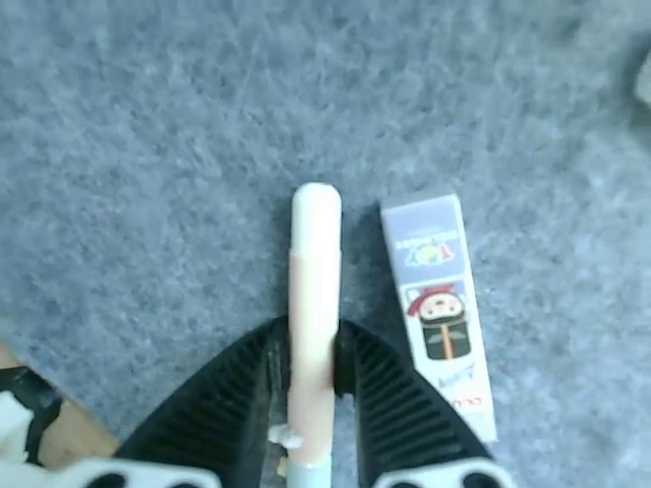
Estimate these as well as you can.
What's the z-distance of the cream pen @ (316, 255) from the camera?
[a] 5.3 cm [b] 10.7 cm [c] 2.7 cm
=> [b]
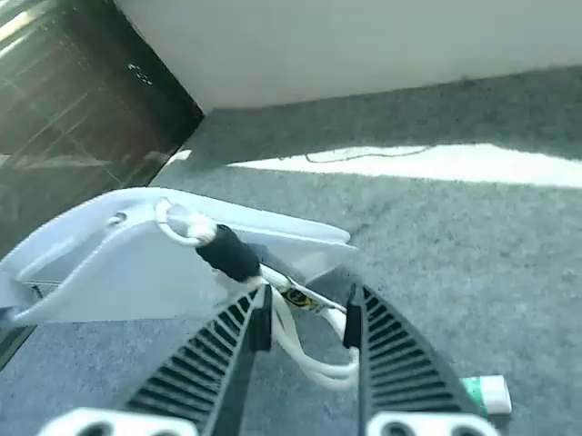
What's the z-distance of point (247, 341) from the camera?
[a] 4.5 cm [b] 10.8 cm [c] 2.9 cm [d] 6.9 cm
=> [b]
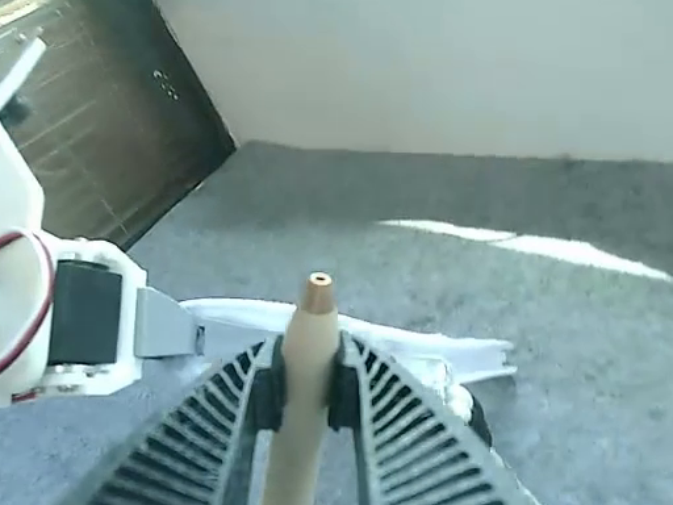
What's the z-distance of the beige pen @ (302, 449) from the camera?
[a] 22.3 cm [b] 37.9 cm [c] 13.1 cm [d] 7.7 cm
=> [c]
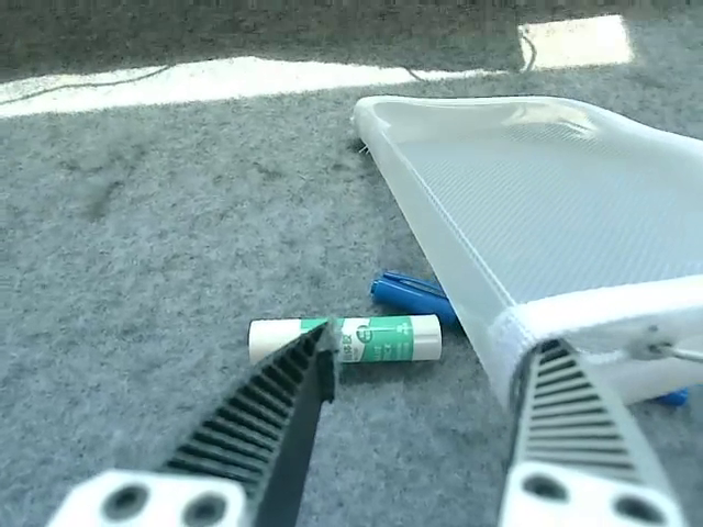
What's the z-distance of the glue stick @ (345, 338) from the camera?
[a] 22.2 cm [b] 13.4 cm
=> [a]
